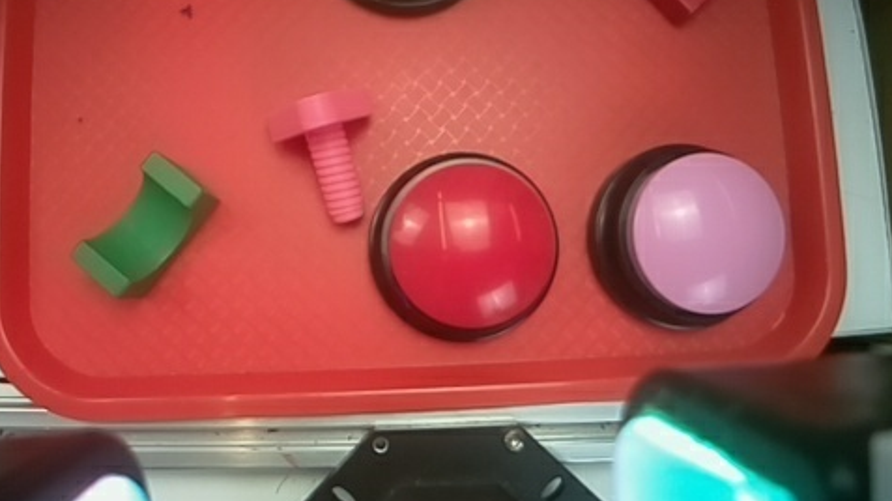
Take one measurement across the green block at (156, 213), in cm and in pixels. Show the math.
Actual size: about 6.1 cm
Endpoints: (101, 284), (188, 174)
Apparent size = sqrt((188 - 101)^2 + (284 - 174)^2) = 140 px
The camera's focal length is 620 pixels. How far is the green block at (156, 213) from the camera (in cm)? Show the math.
Distance = focal length * actual size / apparent size = 620 * 6.1 / 140 = 27.0 cm
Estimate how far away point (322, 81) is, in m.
0.308
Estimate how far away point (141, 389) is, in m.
0.284
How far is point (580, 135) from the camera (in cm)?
30.7
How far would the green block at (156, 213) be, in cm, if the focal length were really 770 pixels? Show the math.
Distance = focal length * actual size / apparent size = 770 * 6.1 / 140 = 33.5 cm
